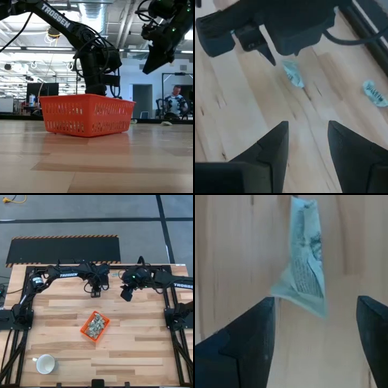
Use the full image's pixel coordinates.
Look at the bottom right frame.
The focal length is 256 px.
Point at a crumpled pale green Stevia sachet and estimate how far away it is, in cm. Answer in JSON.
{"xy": [305, 265], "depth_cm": 12.0}
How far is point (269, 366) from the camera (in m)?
0.093
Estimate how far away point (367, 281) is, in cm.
12.9
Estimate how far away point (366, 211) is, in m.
0.126
